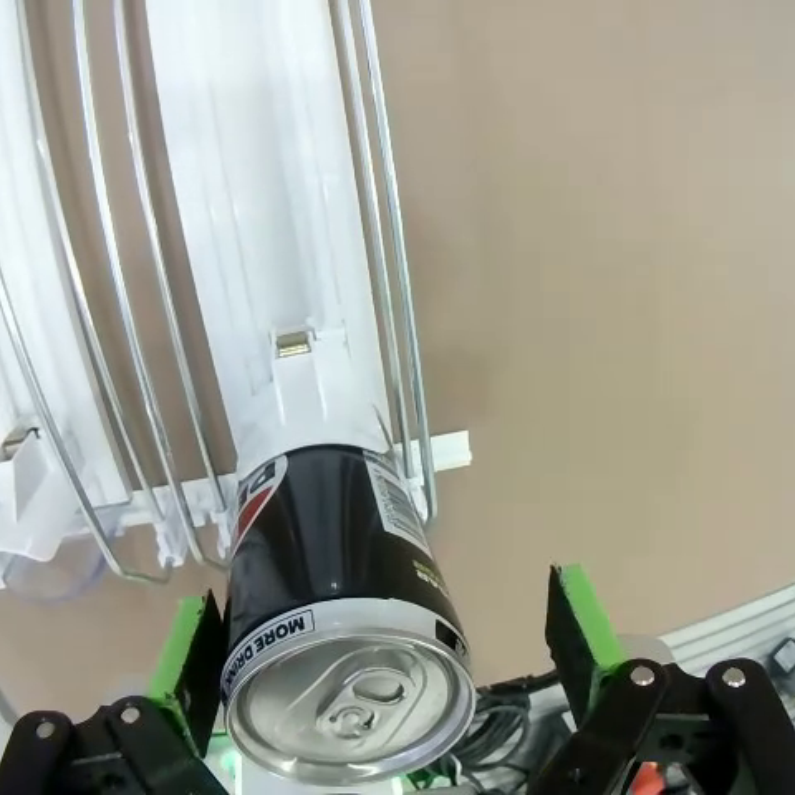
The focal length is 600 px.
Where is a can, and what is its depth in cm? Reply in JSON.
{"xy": [348, 688], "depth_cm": 11.6}
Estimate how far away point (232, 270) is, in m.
0.215
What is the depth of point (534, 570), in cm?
30.2
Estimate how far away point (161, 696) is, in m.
0.100
